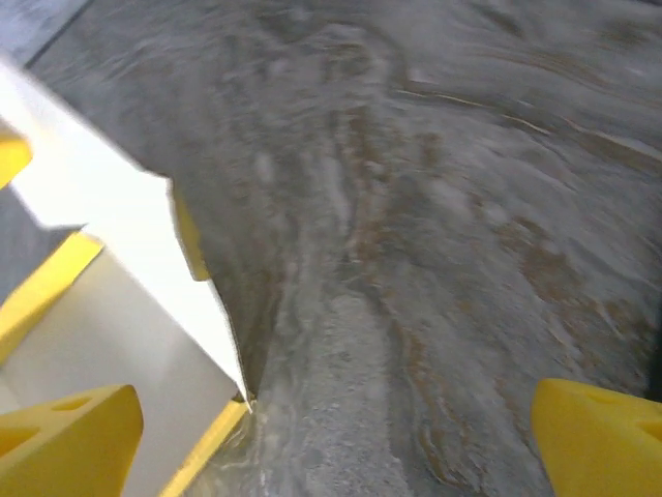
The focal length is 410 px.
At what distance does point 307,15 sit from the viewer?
1.303 feet

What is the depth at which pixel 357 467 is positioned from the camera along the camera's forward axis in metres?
0.233

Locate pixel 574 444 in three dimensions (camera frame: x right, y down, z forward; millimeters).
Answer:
(48, 38, 79)

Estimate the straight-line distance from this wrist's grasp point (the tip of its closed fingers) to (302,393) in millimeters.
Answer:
177

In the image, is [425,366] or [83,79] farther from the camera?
[83,79]

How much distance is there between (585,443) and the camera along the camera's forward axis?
75 mm

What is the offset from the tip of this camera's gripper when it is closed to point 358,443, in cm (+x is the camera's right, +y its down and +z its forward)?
(1.4, 8.0, 14.4)

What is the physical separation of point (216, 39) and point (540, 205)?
0.368 meters

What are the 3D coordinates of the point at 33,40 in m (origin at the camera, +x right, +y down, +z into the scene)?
(-0.417, -0.290, 0.558)

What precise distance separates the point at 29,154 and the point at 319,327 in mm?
221

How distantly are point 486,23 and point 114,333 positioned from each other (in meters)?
0.386

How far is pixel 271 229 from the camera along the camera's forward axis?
315mm

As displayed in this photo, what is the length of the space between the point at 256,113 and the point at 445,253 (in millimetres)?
219

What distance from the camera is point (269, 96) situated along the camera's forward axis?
37.1 cm

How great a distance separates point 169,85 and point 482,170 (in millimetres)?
338

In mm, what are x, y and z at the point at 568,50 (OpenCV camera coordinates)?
(171, -144, 290)

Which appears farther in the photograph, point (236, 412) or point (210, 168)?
point (210, 168)

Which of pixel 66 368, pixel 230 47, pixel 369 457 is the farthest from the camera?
pixel 230 47

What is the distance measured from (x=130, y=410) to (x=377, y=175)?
244 mm

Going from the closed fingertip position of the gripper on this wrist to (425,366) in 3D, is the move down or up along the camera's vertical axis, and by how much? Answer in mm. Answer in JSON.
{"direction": "down", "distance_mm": 35}

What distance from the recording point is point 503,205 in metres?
0.263

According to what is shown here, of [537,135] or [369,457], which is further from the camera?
[537,135]

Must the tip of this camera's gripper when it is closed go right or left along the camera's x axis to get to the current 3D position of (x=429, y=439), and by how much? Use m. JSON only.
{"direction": "right", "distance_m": 0.054}

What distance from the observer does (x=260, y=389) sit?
0.883 feet

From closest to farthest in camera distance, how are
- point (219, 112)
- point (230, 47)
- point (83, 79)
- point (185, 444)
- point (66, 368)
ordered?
1. point (185, 444)
2. point (66, 368)
3. point (219, 112)
4. point (230, 47)
5. point (83, 79)

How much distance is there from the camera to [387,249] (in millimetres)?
278

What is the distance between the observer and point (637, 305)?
0.715 ft
